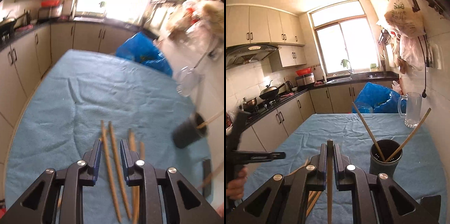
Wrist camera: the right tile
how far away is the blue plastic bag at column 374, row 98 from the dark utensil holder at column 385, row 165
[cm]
70.6 cm.
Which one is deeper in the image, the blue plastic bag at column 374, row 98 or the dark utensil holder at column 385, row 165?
The blue plastic bag.
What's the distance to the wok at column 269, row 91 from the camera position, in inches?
45.9 in.
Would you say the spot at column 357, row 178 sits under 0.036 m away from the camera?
Nope.
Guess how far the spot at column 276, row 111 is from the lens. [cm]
109.9 cm.
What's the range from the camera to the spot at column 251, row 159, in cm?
12.0 cm.
